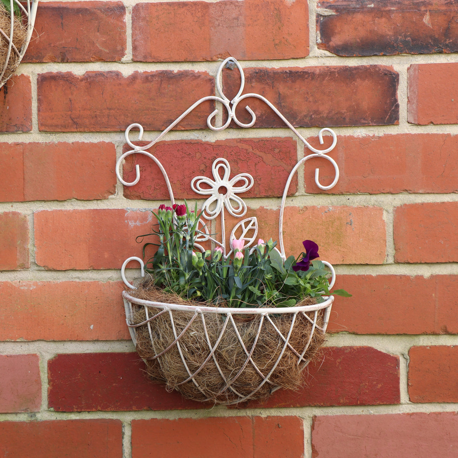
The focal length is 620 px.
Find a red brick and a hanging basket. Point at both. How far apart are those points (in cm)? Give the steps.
Red brick: pixel (123, 100), depth ≈ 83.2 cm
Hanging basket: pixel (226, 332), depth ≈ 72.0 cm
Offset in the image plane ≈ 32.5 cm
Depth offset = 83.2 − 72.0 = 11.2 cm
Straight-line distance = √(offset in the image plane² + depth offset²) = √(32.5² + 11.2²) = 34.4 cm
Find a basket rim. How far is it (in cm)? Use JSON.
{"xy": [228, 309], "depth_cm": 70.9}
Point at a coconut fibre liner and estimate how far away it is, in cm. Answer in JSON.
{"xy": [225, 349], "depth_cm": 71.7}
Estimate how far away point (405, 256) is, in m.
0.833
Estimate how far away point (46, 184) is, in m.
0.833
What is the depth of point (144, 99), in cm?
83.2
